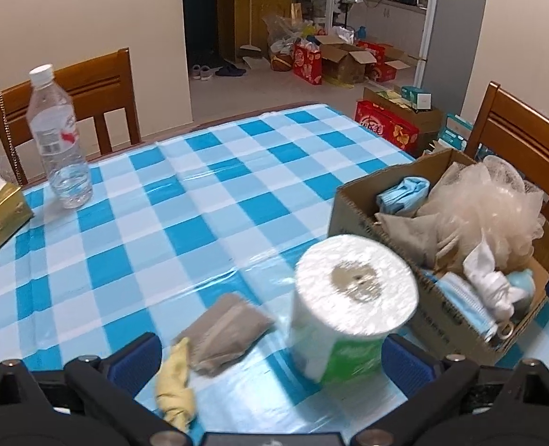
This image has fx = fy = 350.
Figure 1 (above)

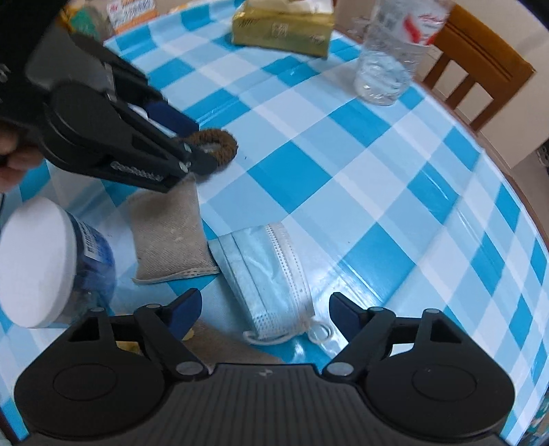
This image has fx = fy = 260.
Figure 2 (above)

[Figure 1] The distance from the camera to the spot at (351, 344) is twenty-four centimetres.
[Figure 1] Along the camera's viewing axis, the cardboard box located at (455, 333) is twenty-eight centimetres out.
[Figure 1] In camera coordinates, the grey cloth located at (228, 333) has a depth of thirty-two centimetres.
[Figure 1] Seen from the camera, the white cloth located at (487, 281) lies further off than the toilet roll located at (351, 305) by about five centimetres.
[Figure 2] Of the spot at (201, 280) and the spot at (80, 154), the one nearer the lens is the spot at (80, 154).
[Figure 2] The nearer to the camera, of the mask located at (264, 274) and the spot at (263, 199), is the mask located at (264, 274).
